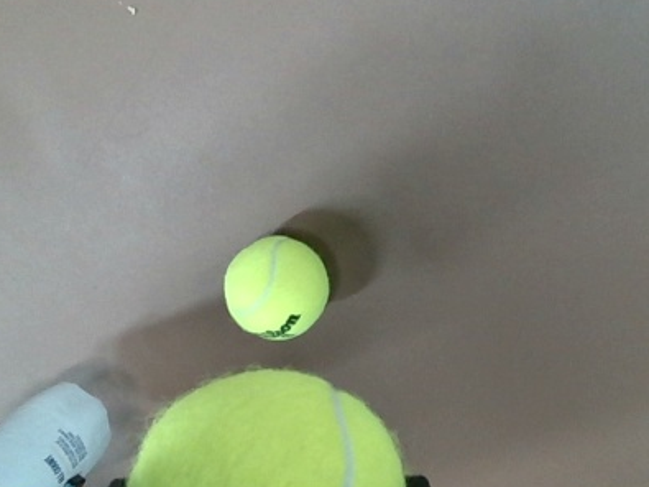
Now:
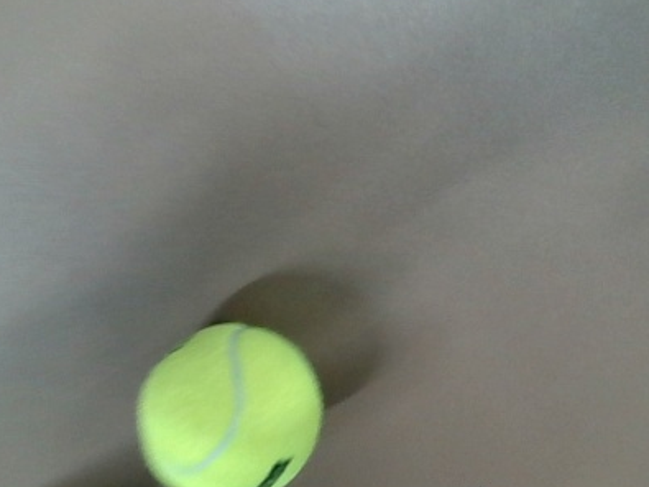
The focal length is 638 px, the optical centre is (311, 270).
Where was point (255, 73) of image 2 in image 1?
[300, 89]
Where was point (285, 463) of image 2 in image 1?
[297, 315]
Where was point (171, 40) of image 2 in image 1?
[254, 68]
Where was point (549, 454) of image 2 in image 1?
[484, 348]
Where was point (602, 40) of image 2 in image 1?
[509, 78]
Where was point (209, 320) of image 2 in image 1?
[272, 234]
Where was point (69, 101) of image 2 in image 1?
[199, 100]
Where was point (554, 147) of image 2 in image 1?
[481, 144]
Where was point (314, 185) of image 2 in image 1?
[333, 157]
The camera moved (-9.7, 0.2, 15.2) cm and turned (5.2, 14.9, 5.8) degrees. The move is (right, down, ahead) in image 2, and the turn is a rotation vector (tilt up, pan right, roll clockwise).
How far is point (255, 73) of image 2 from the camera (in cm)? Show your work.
Same point in image 1: (300, 89)
Lens distortion: small
Without the rotation = (300, 89) rotated by (-5.2, -14.9, -5.8) degrees = (116, 155)
Shift in x = 116 − 255 = -139 px
Pixels from centre = 116 − 311 = -195 px
Depth = (focal length × move right − pixels from centre × move ahead) / shift = (638 × (-9.7) − (-195) × 15.2) / (-139) = (-6188.6 − (-2964)) / (-139) = -3224.6 / (-139) = 23.2 cm
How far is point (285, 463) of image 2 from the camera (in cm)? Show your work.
Same point in image 1: (297, 315)
Lens distortion: small
Without the rotation = (297, 315) rotated by (-5.2, -14.9, -5.8) degrees = (133, 387)
Shift in x = 133 − 285 = -152 px
Pixels from centre = 133 − 311 = -178 px
Depth = (focal length × move right − pixels from centre × move ahead) / shift = (638 × (-9.7) − (-178) × 15.2) / (-152) = (-6188.6 − (-2705.6)) / (-152) = -3483 / (-152) = 22.9 cm
